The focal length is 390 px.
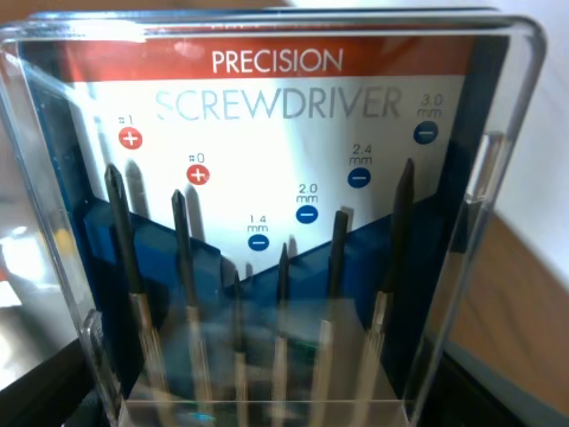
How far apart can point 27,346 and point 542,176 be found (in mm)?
502

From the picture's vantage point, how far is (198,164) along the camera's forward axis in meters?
0.070

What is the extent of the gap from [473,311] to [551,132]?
205mm

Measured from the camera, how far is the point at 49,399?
0.061 m

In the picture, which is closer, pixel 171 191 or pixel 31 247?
pixel 171 191

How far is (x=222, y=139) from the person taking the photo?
6.9 centimetres

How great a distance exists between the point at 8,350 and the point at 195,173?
35.7 cm

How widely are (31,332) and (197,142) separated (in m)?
0.349

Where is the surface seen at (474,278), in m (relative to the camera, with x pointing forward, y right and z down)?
(0.449, 0.214, 0.073)

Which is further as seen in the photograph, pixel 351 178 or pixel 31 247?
pixel 31 247

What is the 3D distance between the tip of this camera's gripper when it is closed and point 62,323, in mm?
311

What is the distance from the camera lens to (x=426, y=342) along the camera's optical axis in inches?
3.44

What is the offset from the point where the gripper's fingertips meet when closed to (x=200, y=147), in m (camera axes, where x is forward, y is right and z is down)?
(-0.026, -0.008, -0.046)

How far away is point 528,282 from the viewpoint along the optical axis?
46.7 centimetres

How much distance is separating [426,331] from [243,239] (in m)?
0.047

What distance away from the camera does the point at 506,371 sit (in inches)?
17.66

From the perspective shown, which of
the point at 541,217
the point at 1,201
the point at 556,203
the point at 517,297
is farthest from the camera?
the point at 517,297

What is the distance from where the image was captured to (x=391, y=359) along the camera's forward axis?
9.2 cm

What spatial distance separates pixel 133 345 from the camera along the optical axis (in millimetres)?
88

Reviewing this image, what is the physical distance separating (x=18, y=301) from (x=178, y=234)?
1.102 feet

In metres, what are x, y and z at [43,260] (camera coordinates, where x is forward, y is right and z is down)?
(0.332, -0.219, 0.042)

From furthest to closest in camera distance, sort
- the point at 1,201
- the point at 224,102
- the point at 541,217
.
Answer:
the point at 541,217, the point at 1,201, the point at 224,102

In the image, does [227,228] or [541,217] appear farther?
[541,217]

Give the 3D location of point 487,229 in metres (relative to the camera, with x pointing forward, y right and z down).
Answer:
(0.460, 0.234, 0.018)

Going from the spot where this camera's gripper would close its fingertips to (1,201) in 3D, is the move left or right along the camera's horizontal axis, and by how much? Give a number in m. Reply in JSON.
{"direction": "left", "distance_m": 0.248}

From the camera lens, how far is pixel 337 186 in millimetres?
74

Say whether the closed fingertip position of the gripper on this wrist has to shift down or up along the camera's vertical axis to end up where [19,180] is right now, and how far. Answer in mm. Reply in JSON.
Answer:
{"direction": "up", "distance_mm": 64}
